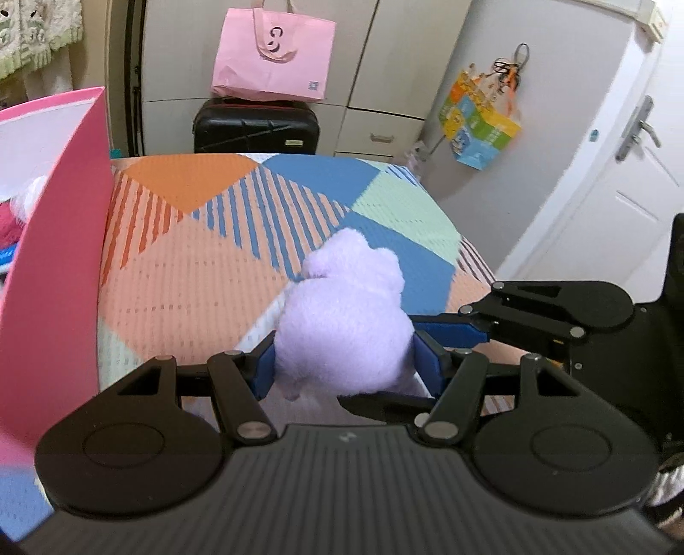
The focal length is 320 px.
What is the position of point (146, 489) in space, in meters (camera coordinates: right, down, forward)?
(-0.035, 0.040, 0.037)

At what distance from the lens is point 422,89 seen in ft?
3.391

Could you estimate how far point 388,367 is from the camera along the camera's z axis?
0.400 ft

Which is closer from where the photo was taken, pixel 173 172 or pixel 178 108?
pixel 173 172

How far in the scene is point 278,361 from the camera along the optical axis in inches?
4.95

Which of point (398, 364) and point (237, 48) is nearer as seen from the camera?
point (398, 364)

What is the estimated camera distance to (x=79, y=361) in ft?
0.393

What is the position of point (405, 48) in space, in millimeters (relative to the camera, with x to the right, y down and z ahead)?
(201, -729, 887)

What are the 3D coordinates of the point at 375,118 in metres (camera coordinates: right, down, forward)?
(0.110, -0.530, 1.079)

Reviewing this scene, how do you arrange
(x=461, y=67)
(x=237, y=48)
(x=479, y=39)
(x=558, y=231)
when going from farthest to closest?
1. (x=461, y=67)
2. (x=479, y=39)
3. (x=558, y=231)
4. (x=237, y=48)

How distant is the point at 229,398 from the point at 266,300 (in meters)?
0.155

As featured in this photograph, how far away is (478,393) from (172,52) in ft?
3.371

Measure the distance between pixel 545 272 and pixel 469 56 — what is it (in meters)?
0.790

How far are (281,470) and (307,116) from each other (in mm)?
899

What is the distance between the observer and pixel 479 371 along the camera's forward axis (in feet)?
0.282

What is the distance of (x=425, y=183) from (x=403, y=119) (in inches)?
10.44

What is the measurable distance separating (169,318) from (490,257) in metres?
0.886

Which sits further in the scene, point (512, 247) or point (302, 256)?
point (512, 247)

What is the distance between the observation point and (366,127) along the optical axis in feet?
3.599

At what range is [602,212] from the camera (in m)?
0.728

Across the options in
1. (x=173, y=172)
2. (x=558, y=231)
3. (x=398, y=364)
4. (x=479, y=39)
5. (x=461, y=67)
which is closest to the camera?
(x=398, y=364)

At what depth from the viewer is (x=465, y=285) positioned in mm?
294

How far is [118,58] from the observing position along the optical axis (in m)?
0.707
